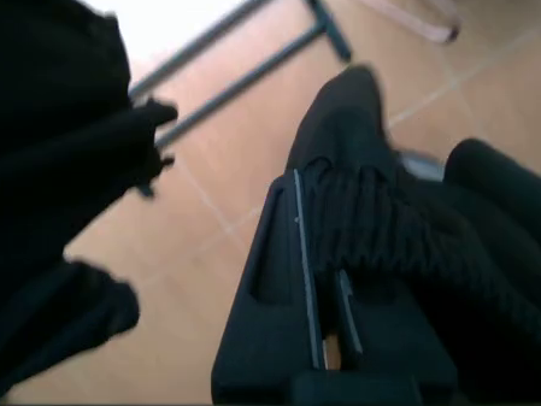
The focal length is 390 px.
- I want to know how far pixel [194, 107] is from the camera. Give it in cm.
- 119.2 cm.
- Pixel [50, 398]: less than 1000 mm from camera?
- No.
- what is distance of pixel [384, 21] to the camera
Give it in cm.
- 109.2 cm.
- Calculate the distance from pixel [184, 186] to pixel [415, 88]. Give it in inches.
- 30.4 in.
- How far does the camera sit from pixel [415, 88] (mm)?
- 1149 mm.
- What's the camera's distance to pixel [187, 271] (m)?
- 1.368 m.
